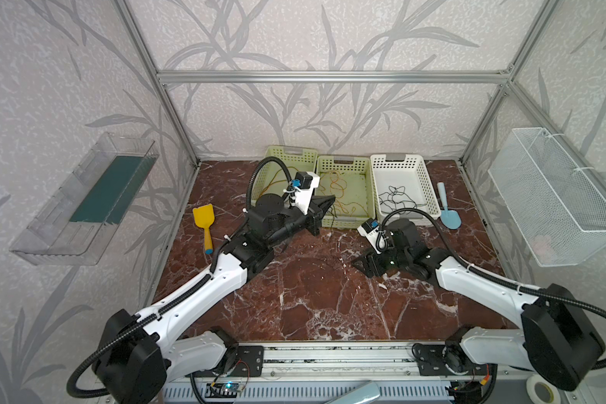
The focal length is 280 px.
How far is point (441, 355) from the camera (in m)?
0.756
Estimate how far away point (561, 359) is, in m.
0.408
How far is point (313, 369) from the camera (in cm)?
74.1
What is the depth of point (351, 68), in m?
0.968
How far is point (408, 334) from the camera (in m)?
0.799
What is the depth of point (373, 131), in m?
1.180
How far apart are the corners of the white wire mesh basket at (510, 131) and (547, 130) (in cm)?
9.5
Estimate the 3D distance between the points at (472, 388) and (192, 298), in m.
0.729
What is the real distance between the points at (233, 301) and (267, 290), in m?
0.103
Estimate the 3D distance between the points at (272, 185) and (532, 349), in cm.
91.0
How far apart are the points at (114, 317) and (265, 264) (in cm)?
25.3
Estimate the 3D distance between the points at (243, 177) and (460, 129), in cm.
92.1
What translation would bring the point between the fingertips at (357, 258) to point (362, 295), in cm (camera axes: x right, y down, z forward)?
1.9, 12.0, 1.8
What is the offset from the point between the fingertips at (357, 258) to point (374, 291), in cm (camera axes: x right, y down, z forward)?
5.6, 11.0, 2.7
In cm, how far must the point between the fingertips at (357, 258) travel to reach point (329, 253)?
13.3
